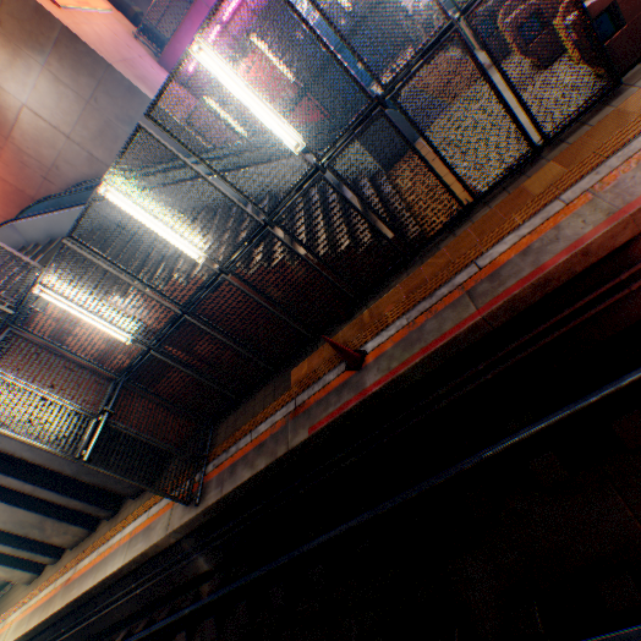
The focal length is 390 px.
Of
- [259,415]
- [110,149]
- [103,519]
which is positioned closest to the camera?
[259,415]

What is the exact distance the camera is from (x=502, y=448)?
5.20 m

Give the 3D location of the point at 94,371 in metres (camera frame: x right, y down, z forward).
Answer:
(-5.04, 1.13, 8.59)

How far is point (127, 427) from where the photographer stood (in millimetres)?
8367

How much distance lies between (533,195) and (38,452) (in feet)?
39.4

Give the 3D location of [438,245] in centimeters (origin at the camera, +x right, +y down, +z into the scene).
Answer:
(211, -136, 709)

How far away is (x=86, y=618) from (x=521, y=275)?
14.2m

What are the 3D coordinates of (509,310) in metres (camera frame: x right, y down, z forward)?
(2.58, -0.15, 5.44)

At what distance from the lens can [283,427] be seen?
7.58 m

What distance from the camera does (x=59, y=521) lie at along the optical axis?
458 inches

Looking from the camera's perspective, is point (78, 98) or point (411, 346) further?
point (78, 98)

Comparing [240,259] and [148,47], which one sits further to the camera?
[148,47]

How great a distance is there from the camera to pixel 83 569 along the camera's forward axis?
1109cm

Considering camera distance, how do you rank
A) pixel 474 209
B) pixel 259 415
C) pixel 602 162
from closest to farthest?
pixel 602 162
pixel 474 209
pixel 259 415

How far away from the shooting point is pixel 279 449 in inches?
286

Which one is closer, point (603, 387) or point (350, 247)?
point (603, 387)

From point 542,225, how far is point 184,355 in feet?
23.8

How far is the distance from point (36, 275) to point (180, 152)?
8668 millimetres

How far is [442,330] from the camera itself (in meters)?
5.88

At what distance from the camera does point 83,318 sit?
763 centimetres

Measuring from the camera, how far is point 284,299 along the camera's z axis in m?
7.67

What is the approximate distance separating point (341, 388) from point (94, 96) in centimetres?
1304

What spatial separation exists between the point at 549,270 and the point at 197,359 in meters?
7.00
